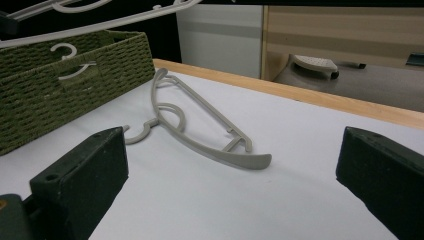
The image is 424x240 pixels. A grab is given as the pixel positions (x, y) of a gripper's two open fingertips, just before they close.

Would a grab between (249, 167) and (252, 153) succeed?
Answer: Yes

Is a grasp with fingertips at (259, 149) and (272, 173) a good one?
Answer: Yes

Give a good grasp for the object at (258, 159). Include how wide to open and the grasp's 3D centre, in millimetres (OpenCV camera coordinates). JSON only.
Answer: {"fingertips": [[241, 165], [244, 152]], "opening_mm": 27, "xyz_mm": [46, 57, 317]}

